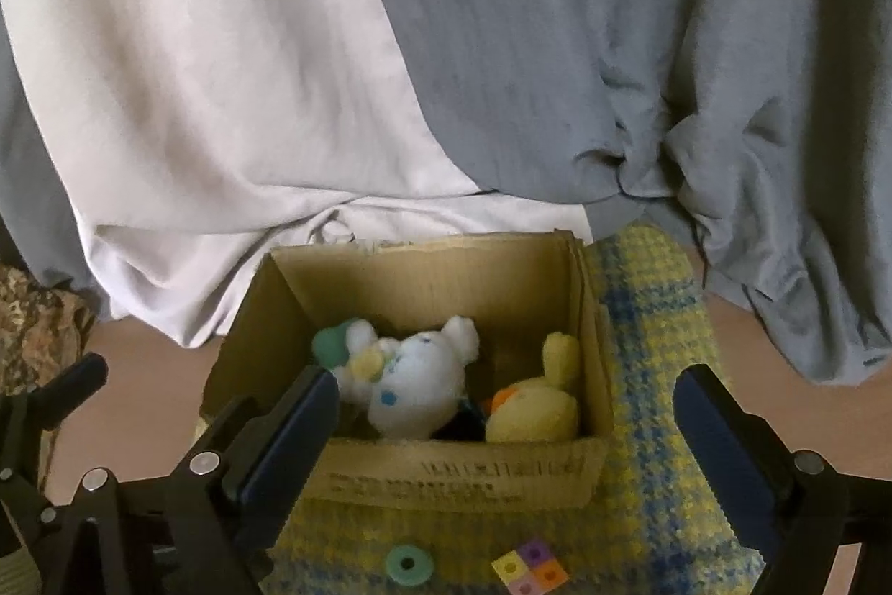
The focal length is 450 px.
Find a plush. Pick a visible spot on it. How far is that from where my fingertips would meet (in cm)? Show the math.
Where the fingertips would meet: at (509, 369), depth ≈ 12.9 cm
Plush: at (416, 396), depth ≈ 26.2 cm
Forward = object depth − fingertip depth = 26.2 − 12.9 = 13.3 cm
Right of the fingertips ≈ -5.6 cm
Down from the fingertips ≈ 5.7 cm
Total distance = √(forward² + right² + down²) = √(13.3² + (-5.6)² + 5.7²) = 15.5 cm
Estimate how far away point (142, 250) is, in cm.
35.7
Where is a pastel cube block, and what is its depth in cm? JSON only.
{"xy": [512, 568], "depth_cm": 24.4}
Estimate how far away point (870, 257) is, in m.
0.286
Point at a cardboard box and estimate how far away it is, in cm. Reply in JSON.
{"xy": [524, 285], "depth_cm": 32.1}
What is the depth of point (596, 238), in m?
0.503
